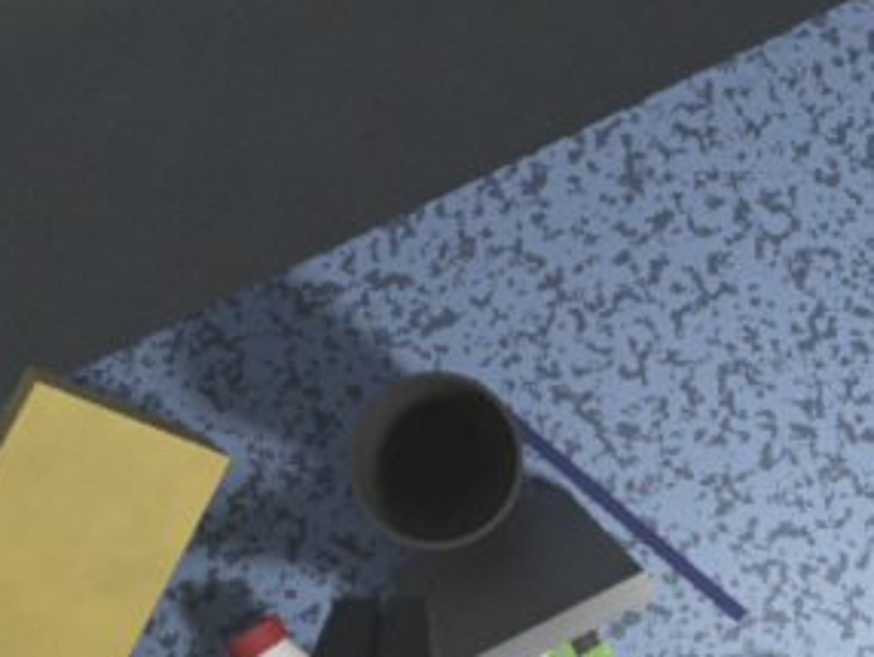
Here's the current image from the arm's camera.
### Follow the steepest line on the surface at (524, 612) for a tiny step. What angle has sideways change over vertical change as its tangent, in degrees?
17

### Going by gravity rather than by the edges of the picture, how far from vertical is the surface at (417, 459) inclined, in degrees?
90

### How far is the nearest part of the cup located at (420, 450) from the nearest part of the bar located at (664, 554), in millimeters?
12

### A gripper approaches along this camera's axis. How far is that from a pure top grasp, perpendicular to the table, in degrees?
10

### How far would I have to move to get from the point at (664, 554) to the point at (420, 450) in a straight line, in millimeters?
148

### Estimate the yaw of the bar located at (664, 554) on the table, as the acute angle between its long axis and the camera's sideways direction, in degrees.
41

